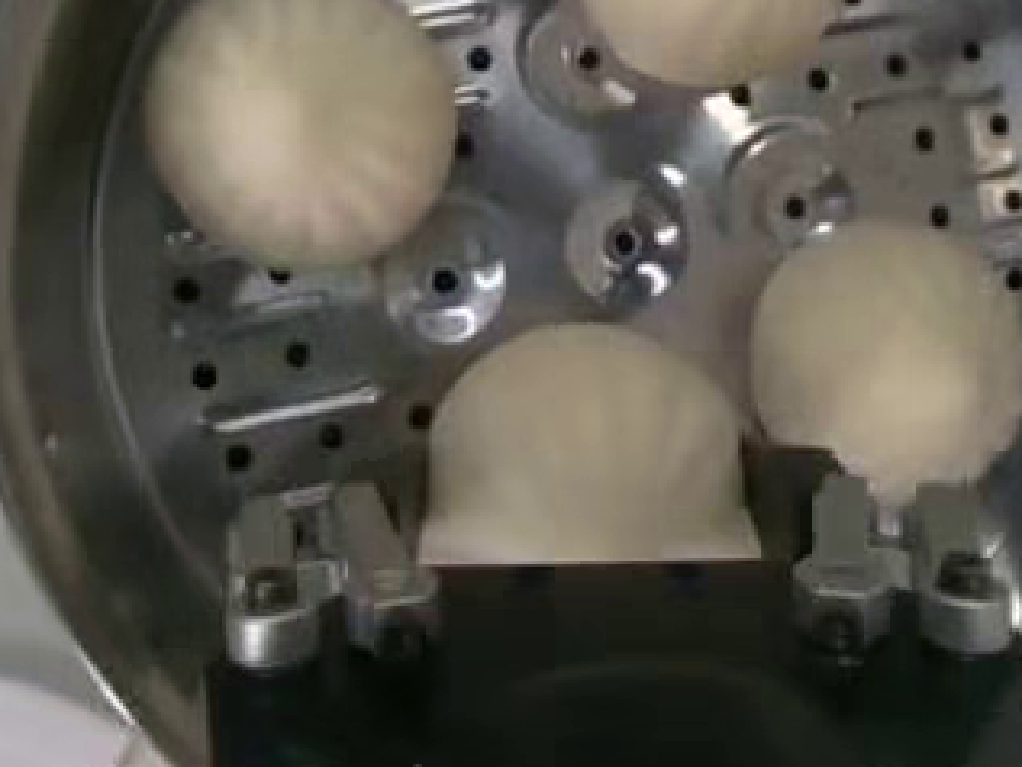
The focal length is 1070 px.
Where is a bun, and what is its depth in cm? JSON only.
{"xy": [588, 446], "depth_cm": 22.8}
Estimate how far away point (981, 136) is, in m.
0.304
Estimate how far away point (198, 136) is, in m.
0.252
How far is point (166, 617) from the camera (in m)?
0.242
